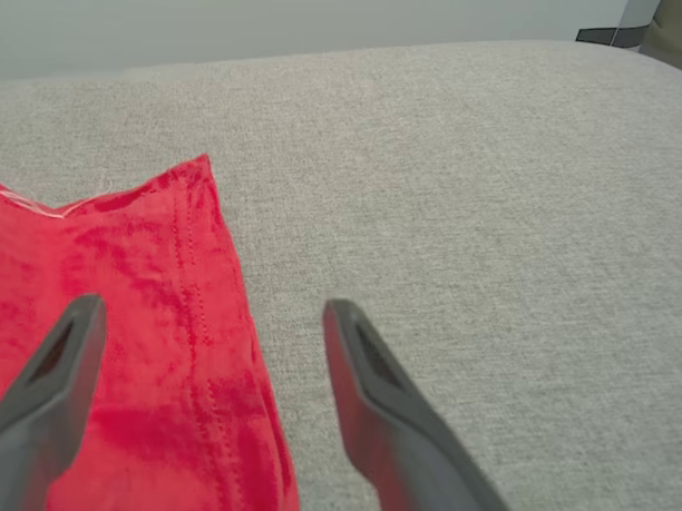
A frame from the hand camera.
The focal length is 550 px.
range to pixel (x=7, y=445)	0.064 meters.
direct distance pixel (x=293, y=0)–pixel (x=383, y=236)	0.394 meters.
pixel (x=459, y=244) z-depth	0.217 meters.
